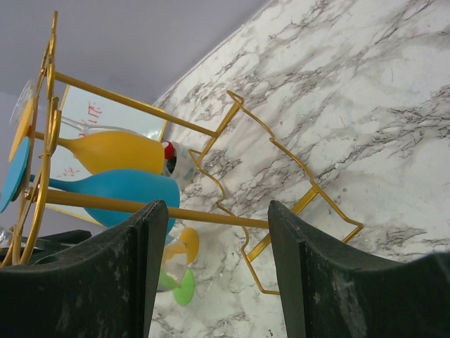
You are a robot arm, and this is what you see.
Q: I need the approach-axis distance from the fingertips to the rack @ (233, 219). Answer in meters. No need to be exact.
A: about 0.08 meters
